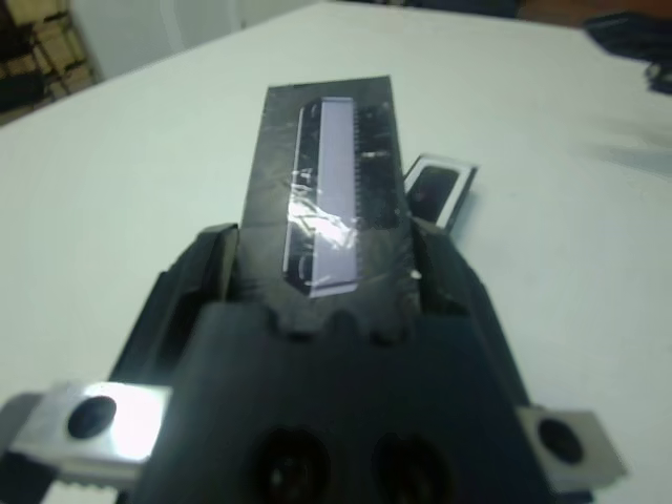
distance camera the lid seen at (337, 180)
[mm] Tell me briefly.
Depth: 105 millimetres.
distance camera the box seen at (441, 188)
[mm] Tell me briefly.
Depth: 251 millimetres.
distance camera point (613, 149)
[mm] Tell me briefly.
Depth: 303 millimetres.
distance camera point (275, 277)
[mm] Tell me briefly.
Depth: 89 millimetres.
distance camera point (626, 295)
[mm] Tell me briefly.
Depth: 195 millimetres.
